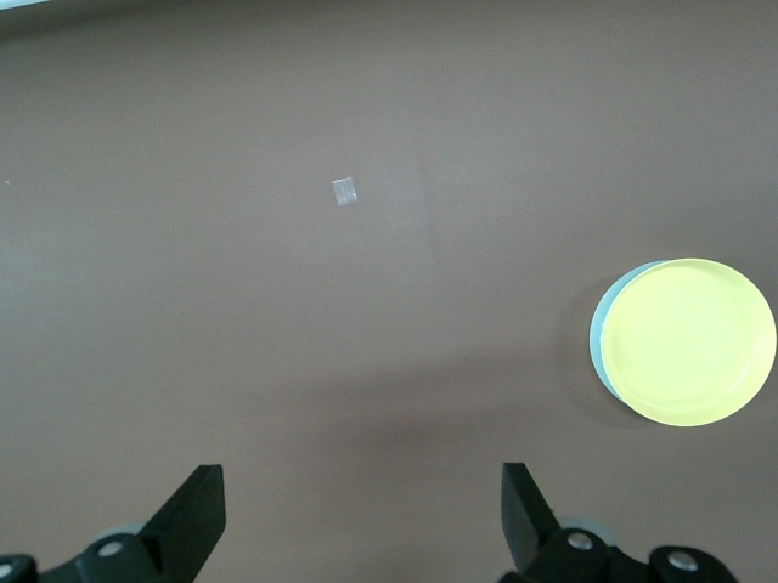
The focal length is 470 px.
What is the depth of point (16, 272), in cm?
58.5
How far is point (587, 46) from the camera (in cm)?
51.6
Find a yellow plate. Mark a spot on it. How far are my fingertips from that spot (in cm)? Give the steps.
Where the fingertips would meet: pixel (363, 474), depth ≈ 16.4 cm
Yellow plate: pixel (689, 327), depth ≈ 52.9 cm
Forward = object depth - fingertip depth = 52.9 - 16.4 = 36.5 cm
Right of the fingertips ≈ 34.6 cm
Down from the fingertips ≈ -2.8 cm
Straight-line distance = sqrt(forward^2 + right^2 + down^2) = sqrt(36.5^2 + 34.6^2 + (-2.8)^2) = 50.4 cm
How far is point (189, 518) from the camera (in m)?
0.124
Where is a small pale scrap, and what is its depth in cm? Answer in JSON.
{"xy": [344, 188], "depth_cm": 54.8}
